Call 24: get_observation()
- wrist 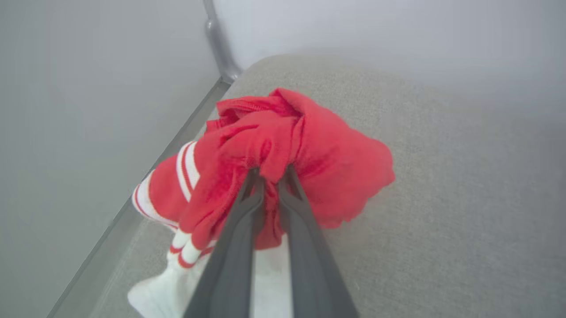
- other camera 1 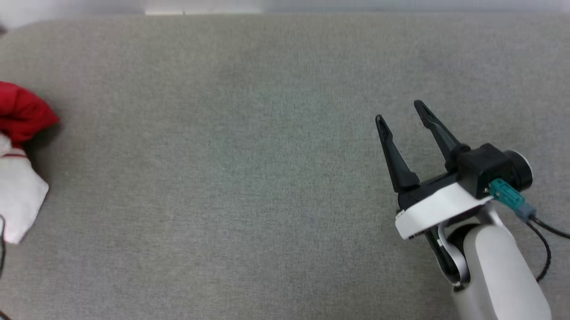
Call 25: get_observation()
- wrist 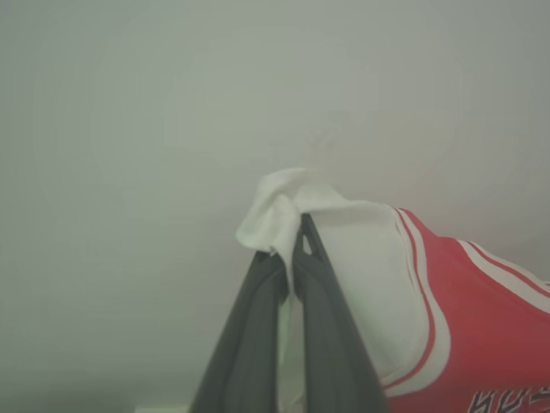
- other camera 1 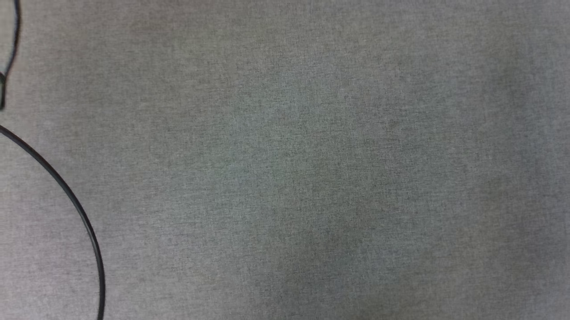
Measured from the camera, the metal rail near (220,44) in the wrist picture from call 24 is 62cm away.
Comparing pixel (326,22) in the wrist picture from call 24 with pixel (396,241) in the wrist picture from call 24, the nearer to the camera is pixel (396,241) in the wrist picture from call 24.
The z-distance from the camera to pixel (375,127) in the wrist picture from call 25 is 26cm.
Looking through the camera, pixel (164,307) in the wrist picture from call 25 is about 35cm away.
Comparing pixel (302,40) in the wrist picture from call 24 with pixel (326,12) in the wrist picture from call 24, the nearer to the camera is pixel (326,12) in the wrist picture from call 24.
